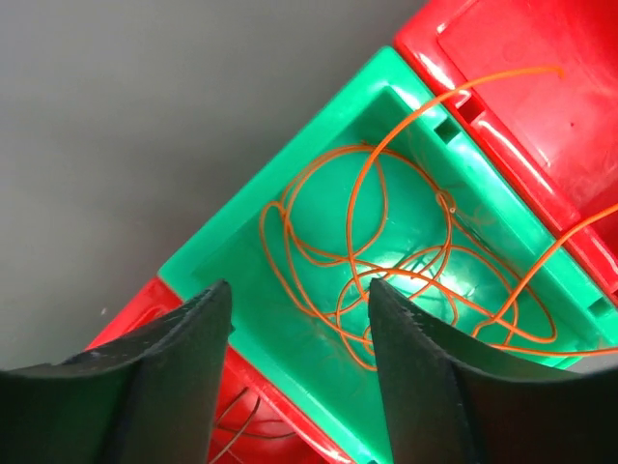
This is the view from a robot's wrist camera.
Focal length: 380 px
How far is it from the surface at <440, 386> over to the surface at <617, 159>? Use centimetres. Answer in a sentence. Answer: They're about 19.9 centimeters apart.
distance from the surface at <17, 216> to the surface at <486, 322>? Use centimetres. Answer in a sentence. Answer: My estimate is 28.8 centimeters.
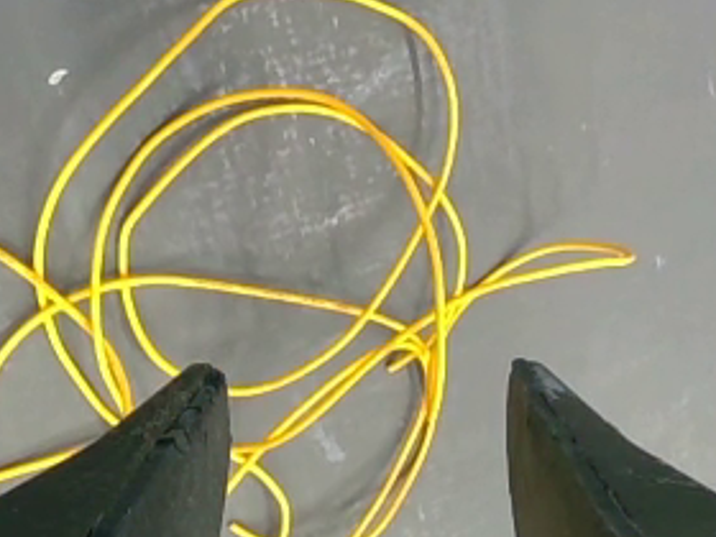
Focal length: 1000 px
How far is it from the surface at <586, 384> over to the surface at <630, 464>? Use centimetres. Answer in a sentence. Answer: They're about 21.0 centimeters apart.
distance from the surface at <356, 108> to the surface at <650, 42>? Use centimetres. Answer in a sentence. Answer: My estimate is 9.0 centimeters.
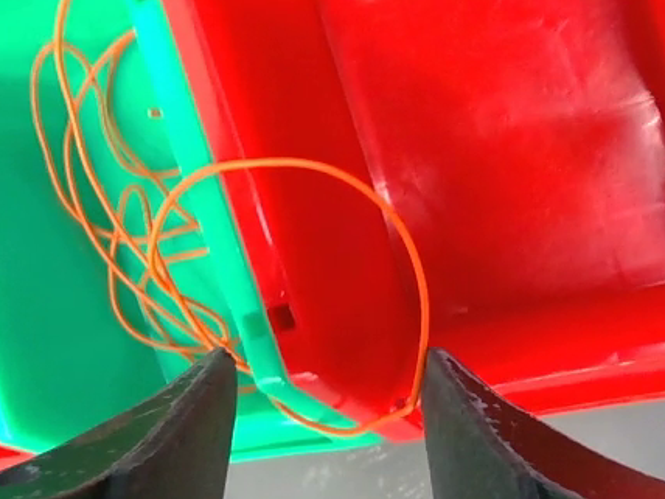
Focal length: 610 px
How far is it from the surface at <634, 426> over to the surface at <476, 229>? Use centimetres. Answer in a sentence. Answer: They're about 8.4 centimeters apart.
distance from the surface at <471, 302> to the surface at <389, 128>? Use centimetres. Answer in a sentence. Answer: My estimate is 6.6 centimeters.
